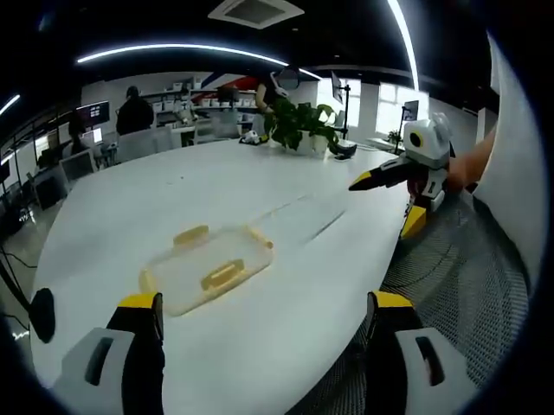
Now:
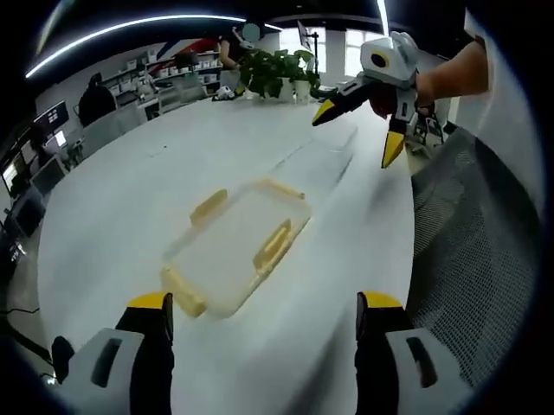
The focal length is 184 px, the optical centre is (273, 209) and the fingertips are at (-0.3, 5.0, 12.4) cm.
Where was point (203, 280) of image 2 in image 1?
[166, 287]
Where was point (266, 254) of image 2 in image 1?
[212, 280]
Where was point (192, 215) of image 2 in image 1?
[175, 239]
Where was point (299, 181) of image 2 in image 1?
[276, 232]
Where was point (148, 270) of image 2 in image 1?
[132, 270]
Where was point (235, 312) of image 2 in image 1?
[181, 315]
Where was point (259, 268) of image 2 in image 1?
[205, 289]
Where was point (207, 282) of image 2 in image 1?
[168, 289]
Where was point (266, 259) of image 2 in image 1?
[213, 284]
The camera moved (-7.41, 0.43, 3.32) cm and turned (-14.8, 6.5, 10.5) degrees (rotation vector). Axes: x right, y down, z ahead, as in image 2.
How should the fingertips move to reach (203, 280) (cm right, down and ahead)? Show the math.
In image 1: (166, 287)
Lens distortion: too large to triangulate
Depth by eye ≈ 17.0 cm
Right of the camera ≈ -7.2 cm
Down from the camera ≈ 7.4 cm
Offset = (right, down, depth) - fingertips = (-7.2, 7.4, 17.0) - (-0.3, 5.0, 12.4) = (-6.9, 2.4, 4.6) cm
Between the fingers? no
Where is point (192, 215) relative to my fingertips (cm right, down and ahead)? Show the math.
In image 1: (175, 239)
Lens distortion: too large to triangulate
Depth by eye ≈ 19.6 cm
Right of the camera ≈ -9.3 cm
Down from the camera ≈ 0.7 cm
Offset = (right, down, depth) - fingertips = (-9.3, 0.7, 19.6) - (-0.3, 5.0, 12.4) = (-9.0, -4.3, 7.2) cm
Between the fingers? no
